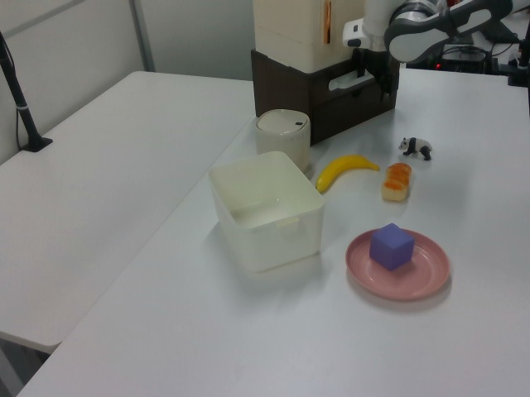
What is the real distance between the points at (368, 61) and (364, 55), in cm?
1.8
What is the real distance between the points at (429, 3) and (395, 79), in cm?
23.7
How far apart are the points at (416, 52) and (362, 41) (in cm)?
18.2
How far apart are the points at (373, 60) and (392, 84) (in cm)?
8.1
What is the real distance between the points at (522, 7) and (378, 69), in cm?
39.0
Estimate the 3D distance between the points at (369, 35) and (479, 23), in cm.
27.3
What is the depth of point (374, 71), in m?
1.277
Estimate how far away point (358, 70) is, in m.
1.350
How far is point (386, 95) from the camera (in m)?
1.321
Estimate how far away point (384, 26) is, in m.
1.141
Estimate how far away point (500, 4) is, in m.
0.923
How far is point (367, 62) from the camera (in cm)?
125.1
